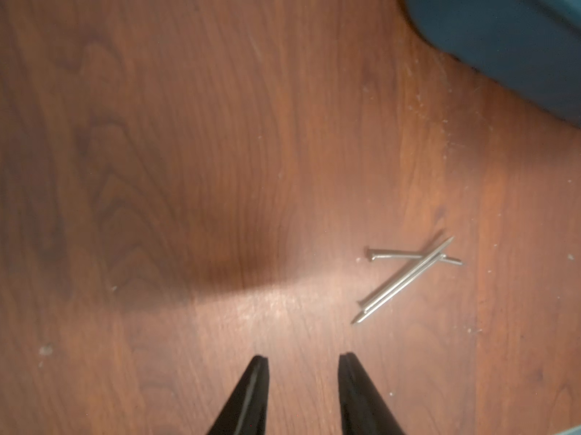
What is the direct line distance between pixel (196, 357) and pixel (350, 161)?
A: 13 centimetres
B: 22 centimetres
A: 13 centimetres
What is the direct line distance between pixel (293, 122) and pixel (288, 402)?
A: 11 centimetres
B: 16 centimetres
B: 16 centimetres
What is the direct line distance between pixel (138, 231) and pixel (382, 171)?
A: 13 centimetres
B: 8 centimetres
A: 13 centimetres
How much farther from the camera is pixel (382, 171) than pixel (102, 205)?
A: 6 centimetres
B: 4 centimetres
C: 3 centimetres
C: 3 centimetres
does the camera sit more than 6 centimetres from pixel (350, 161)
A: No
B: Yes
B: Yes
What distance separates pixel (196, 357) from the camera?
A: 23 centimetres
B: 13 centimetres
B: 13 centimetres
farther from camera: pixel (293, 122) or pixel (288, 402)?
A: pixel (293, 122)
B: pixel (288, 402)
B: pixel (288, 402)
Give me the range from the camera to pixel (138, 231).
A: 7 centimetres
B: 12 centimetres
B: 12 centimetres
